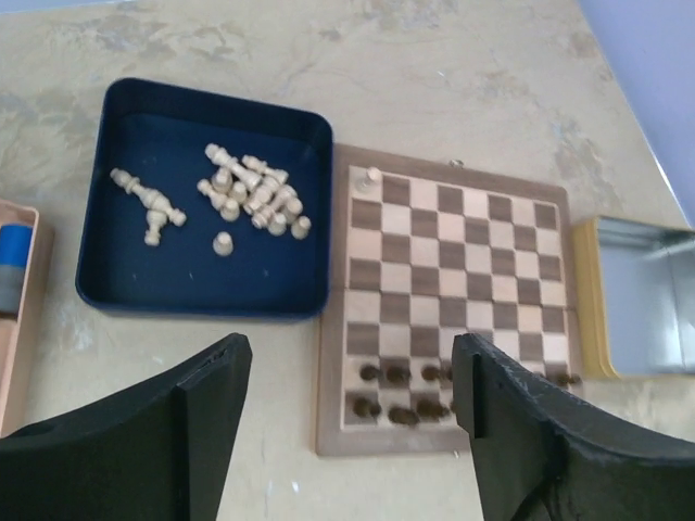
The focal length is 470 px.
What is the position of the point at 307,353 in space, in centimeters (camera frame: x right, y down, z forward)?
(-3.5, 8.4, 42.7)

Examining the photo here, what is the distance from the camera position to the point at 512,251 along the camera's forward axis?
1.608ft

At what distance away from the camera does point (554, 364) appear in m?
0.473

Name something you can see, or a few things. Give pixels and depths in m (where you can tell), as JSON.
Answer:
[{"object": "blue tray", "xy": [197, 302]}, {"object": "board", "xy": [457, 261], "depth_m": 0.467}]

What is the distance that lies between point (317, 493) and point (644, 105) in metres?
0.692

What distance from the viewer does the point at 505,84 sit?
57.6 centimetres

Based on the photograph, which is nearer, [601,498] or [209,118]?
[601,498]

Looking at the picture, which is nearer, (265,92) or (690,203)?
(265,92)

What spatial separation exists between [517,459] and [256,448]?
0.348 meters

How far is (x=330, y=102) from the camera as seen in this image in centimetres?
49.4

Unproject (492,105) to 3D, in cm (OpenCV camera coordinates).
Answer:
(17.8, -19.0, 56.2)

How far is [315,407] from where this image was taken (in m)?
0.401

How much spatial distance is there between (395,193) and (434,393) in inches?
7.71

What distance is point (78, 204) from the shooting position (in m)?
0.401

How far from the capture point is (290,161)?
462mm

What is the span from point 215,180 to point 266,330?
13.7cm

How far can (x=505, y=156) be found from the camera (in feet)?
1.802

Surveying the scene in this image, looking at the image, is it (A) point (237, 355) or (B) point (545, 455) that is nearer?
(B) point (545, 455)
